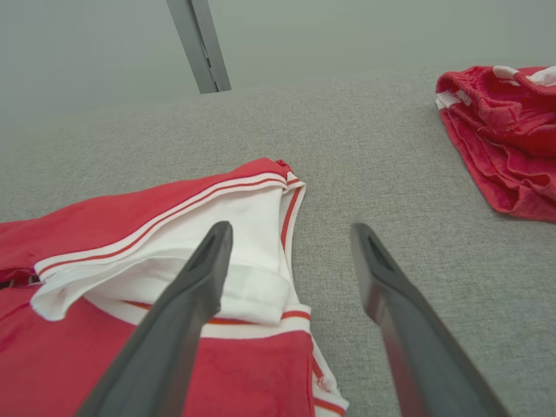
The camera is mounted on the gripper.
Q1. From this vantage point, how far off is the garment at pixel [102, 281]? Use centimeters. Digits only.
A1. 15.9

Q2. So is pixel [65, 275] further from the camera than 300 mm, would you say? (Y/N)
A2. N

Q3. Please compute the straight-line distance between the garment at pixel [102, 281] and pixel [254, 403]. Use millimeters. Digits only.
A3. 98

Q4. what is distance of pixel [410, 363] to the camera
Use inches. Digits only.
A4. 2.5

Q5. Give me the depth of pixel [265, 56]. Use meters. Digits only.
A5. 0.644

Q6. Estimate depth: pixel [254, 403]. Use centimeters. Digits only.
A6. 13.5

